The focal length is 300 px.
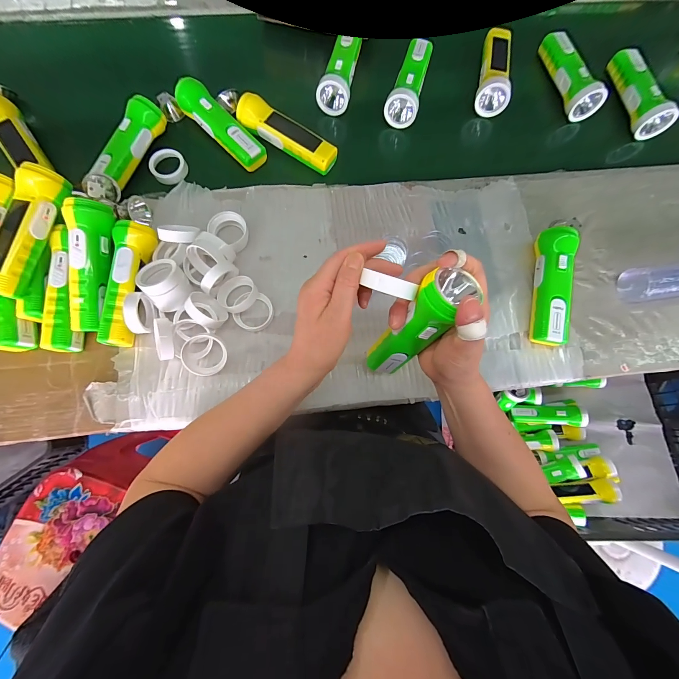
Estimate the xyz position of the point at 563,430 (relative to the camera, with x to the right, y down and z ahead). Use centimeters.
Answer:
(56.9, 23.2, 75.5)

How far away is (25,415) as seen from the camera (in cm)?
37.5

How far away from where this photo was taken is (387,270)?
0.929 feet

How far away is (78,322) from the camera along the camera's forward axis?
360 millimetres

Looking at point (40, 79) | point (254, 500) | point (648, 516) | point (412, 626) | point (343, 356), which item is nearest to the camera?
point (412, 626)

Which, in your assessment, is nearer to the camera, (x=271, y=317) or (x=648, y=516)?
(x=271, y=317)

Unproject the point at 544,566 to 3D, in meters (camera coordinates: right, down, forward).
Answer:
(0.139, 0.155, 0.203)

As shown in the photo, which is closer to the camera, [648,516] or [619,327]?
[619,327]

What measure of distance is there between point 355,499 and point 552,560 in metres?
0.14

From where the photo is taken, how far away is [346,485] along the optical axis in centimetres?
22.9

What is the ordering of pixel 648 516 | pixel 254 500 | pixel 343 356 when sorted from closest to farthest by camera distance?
pixel 254 500
pixel 343 356
pixel 648 516

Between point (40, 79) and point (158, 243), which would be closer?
point (158, 243)

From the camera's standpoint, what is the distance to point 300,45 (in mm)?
515

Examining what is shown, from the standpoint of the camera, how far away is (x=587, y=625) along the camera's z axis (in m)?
0.17

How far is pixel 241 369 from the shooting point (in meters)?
0.39

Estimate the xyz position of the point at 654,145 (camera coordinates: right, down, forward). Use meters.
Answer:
(0.577, -0.355, 0.546)

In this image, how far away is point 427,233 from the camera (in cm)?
44.1

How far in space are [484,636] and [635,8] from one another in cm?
99.3

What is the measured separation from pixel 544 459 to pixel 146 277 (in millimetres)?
905

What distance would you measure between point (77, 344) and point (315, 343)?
1.069 feet

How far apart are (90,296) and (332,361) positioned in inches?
12.49

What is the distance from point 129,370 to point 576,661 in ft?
1.57

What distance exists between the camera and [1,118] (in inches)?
16.15
